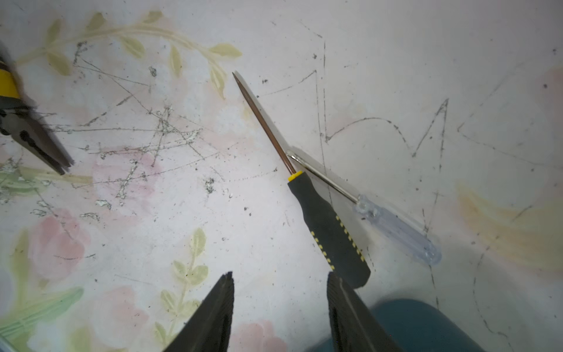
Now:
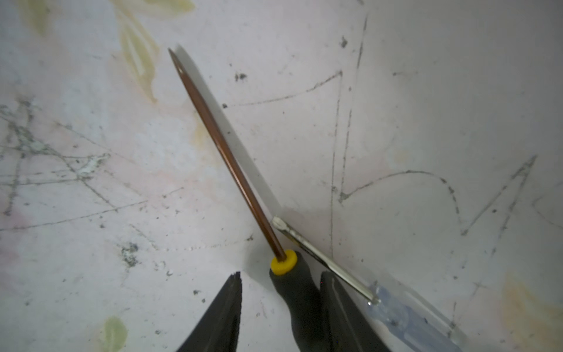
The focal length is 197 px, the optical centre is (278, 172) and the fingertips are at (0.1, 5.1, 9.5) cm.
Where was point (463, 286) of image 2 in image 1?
[425, 195]
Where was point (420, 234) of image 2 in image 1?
[383, 159]
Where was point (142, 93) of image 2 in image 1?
[219, 96]
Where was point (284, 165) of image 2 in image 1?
[291, 123]
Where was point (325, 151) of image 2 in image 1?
[313, 113]
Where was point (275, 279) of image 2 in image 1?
[290, 184]
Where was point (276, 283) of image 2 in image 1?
[291, 186]
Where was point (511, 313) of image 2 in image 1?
[471, 216]
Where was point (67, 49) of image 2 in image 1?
[187, 81]
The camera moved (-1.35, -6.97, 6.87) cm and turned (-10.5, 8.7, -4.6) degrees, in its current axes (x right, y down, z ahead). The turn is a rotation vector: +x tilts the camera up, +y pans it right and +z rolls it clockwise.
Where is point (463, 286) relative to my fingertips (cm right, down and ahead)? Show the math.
Match in image 1: (425, 195)
Lens distortion: small
With the camera's turn undone = (425, 195) rotated by (10.5, -8.7, 4.6) degrees = (381, 168)
Shift in y = 168 - 286 = -118 px
Pixels from centre = 168 - 172 = -4 px
Depth = (focal length * move down - pixels from centre * move ahead) / shift = (197 * (-6.97) - (-4) * 6.87) / (-118) = (-1373.09 - (-27.48)) / (-118) = -1345.61 / (-118) = 11.4 cm
Right of the camera ≈ 10.7 cm
Down from the camera ≈ 6.2 cm
Offset = (right, down, depth) - fingertips = (10.7, 6.2, 11.4) - (0.1, 5.1, 9.5) = (10.6, 1.1, 1.9) cm
Is that point where the fingertips would close? no
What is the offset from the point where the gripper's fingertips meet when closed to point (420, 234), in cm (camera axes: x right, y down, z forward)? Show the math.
Match in image 1: (383, 159)
Lens distortion: small
With the camera's turn undone = (383, 159) rotated by (10.5, -8.7, 4.6) degrees = (351, 131)
Shift in y = 131 - 234 = -103 px
Pixels from centre = 131 - 172 = -41 px
Depth = (focal length * move down - pixels from centre * move ahead) / shift = (197 * (-6.97) - (-41) * 6.87) / (-103) = (-1373.09 - (-281.67)) / (-103) = -1091.42 / (-103) = 10.6 cm
Right of the camera ≈ 7.7 cm
Down from the camera ≈ 3.1 cm
Offset = (right, down, depth) - fingertips = (7.7, 3.1, 10.6) - (0.1, 5.1, 9.5) = (7.6, -2.0, 1.1) cm
Is that point where the fingertips would close? no
